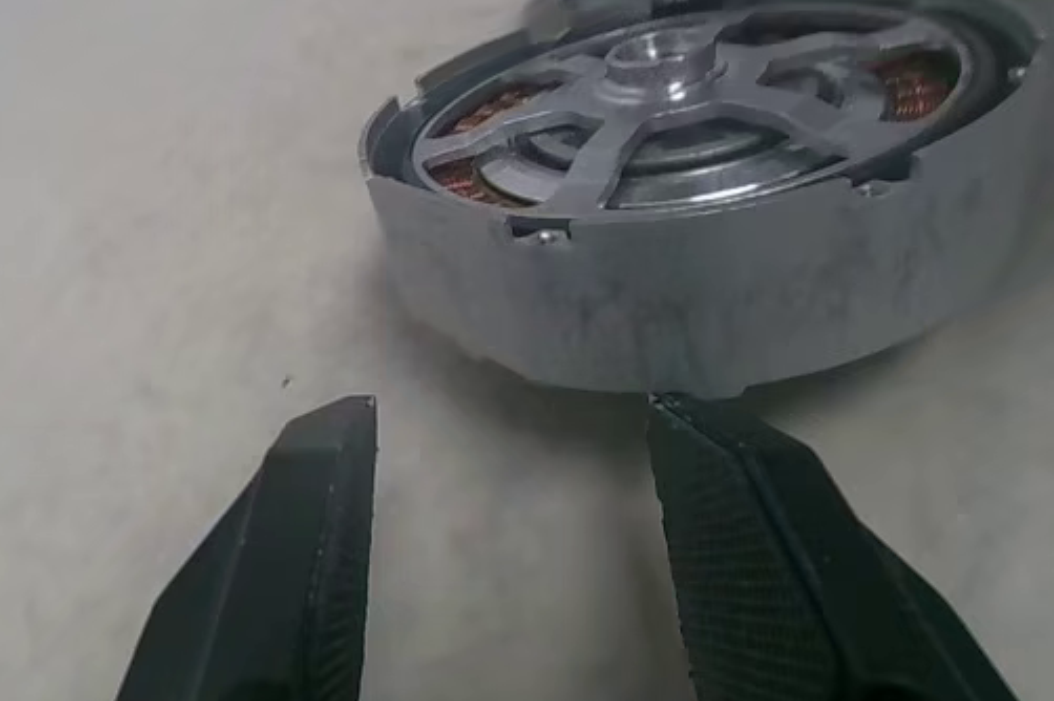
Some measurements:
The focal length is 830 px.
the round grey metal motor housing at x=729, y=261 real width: 84 mm.
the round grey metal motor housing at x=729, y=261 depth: 86 mm.
